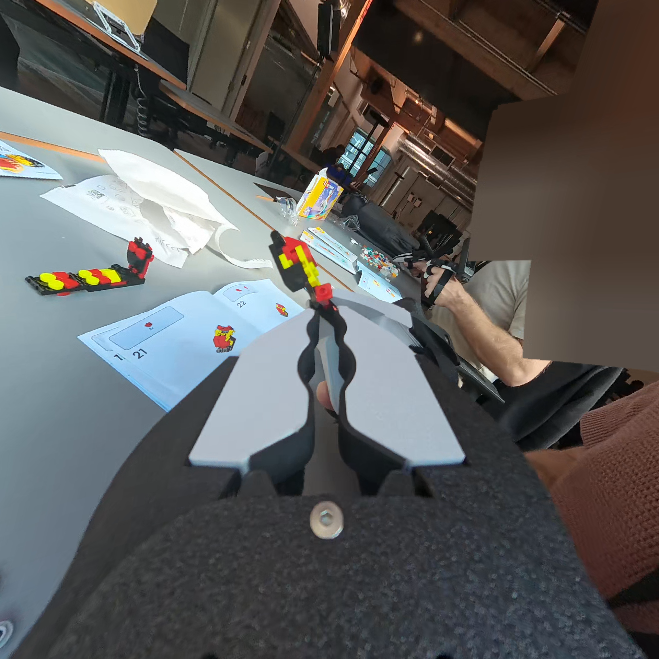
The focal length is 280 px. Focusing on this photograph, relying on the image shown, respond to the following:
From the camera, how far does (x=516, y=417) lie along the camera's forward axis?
2.864 ft

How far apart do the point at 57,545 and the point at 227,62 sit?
6236mm

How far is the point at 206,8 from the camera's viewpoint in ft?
11.767

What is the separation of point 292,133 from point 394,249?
4470mm

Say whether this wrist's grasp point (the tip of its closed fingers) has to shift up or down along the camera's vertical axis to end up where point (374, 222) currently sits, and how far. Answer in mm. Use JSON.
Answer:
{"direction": "up", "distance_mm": 532}

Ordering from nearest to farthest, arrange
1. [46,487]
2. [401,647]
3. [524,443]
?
[401,647] → [46,487] → [524,443]

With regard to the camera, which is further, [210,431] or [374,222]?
[374,222]

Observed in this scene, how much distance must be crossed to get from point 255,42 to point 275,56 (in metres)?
0.611

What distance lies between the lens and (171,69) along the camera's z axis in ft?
8.619

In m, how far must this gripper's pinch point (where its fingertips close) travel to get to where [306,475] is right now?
0.139

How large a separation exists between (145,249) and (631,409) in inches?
16.79

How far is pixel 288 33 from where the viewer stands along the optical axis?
4.868 m

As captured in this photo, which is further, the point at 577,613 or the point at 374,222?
the point at 374,222

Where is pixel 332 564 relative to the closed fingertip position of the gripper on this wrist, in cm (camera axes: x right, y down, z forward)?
(0.1, 4.7, -9.9)

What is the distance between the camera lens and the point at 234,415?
7.3cm

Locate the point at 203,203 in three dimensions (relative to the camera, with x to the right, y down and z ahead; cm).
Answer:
(-17.0, -16.9, 37.1)

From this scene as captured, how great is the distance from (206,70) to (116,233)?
18.525ft

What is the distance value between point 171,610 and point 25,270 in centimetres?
27.4

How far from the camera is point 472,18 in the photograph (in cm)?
358.6

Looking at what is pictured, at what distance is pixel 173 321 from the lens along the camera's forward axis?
0.231 m

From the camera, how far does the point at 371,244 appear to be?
144.5 centimetres

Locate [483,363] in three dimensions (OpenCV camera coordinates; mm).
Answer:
(437, 98, 782)

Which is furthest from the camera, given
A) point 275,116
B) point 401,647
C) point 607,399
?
point 275,116

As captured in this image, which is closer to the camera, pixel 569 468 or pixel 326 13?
pixel 569 468

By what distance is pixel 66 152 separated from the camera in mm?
368

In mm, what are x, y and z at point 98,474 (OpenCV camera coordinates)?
(-118, 74, 141)

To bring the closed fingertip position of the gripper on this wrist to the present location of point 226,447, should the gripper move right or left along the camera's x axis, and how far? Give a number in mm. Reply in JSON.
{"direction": "left", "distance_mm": 24}
